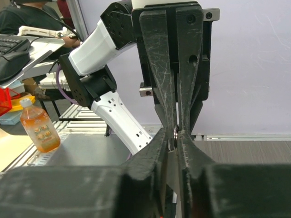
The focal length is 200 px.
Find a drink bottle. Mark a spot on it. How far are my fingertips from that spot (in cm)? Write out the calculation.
Where the fingertips would meet: at (171, 133), depth ≈ 14.9 cm
Drink bottle: at (39, 130), depth ≈ 66.3 cm
Ahead = object depth − fingertip depth = 66.3 − 14.9 = 51.4 cm
Right of the fingertips ≈ -45.7 cm
Down from the fingertips ≈ 5.2 cm
Straight-line distance = √(ahead² + right² + down²) = √(51.4² + (-45.7)² + 5.2²) = 69.0 cm
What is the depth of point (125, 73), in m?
0.71
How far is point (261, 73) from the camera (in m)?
0.66
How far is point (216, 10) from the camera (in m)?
0.17
